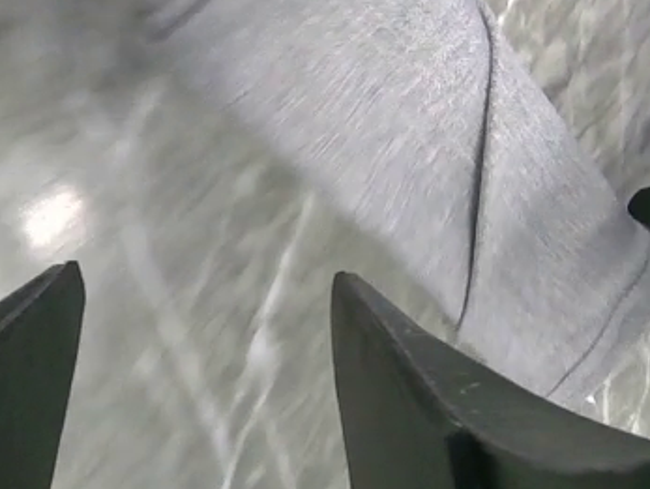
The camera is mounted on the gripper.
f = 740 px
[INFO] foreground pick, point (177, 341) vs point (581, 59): point (177, 341)
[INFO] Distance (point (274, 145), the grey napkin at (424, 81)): 2.1 inches
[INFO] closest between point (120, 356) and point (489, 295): point (120, 356)
